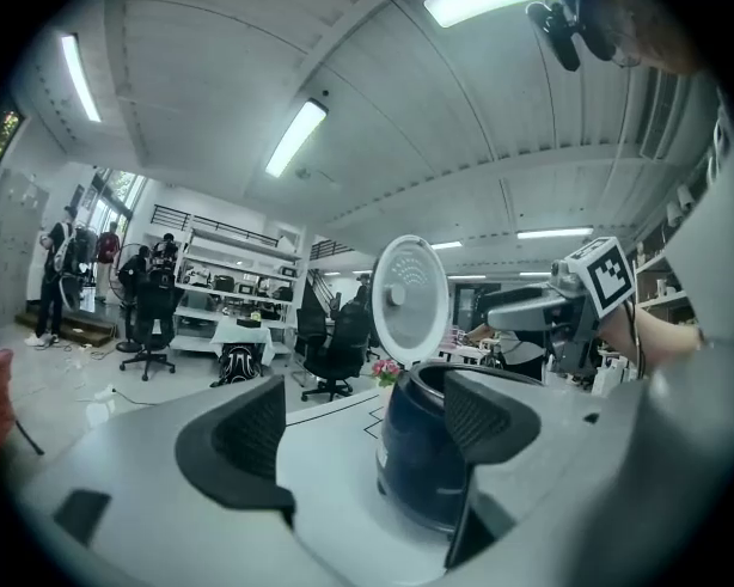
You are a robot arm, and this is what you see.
farther one between the spot at (462, 206) and the spot at (275, 151): the spot at (462, 206)
direct distance the spot at (350, 193)–the spot at (513, 201): 2.64 meters
measured depth of the spot at (350, 193): 2.78 meters
nearer to lens (the spot at (513, 201) / the spot at (285, 161)): the spot at (285, 161)
the spot at (532, 310) depth (from camera): 0.16 meters
